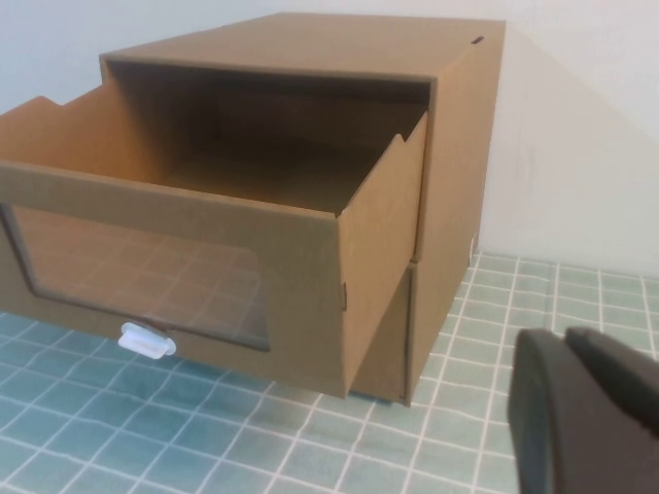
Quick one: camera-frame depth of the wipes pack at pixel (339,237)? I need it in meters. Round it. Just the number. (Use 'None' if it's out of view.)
None
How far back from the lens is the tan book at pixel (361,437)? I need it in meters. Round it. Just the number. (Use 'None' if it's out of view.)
None
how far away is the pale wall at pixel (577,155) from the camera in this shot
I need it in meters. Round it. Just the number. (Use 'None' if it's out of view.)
0.72
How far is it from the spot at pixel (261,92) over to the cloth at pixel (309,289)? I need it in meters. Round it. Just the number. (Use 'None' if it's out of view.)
None
